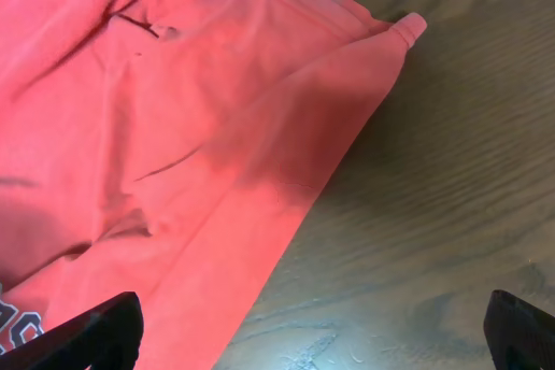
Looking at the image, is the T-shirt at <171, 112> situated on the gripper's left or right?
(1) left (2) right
1

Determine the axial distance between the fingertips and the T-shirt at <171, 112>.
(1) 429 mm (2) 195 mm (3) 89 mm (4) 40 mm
2

